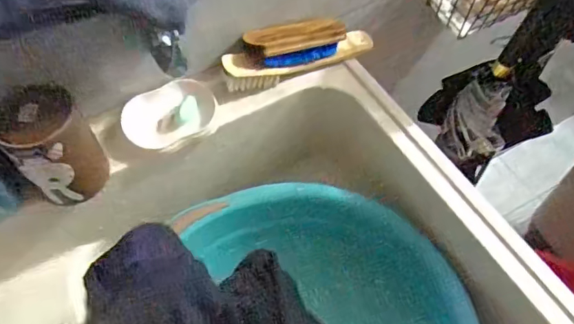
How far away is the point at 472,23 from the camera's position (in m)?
0.64

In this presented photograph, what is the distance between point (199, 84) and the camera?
62.6 centimetres

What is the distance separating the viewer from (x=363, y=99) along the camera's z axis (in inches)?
24.35

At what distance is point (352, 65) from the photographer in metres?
0.64

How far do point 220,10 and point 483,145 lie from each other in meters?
0.41

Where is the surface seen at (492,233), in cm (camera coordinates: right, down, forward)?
(21.3, 7.4, 51.1)

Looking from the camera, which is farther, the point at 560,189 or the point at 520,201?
the point at 520,201

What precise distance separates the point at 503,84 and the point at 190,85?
39.7cm

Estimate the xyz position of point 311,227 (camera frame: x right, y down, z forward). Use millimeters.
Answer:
(31, 82, 622)

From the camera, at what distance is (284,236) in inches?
24.70

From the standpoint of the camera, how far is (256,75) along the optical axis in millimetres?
607

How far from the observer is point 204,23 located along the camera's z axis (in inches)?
24.73

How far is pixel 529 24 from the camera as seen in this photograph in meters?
0.58

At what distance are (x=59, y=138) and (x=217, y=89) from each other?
21.2 cm

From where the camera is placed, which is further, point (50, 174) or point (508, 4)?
point (508, 4)

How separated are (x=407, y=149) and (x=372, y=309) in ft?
0.63

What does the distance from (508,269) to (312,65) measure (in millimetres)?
329

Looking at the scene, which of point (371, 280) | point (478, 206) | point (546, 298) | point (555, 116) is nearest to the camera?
point (546, 298)

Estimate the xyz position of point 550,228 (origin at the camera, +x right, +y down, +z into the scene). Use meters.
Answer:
(0.644, 0.163, 1.206)

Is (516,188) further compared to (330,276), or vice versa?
(516,188)

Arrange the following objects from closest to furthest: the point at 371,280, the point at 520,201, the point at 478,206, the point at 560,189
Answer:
the point at 478,206 → the point at 371,280 → the point at 560,189 → the point at 520,201

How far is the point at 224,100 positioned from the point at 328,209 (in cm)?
19.1

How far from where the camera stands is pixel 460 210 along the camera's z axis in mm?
533
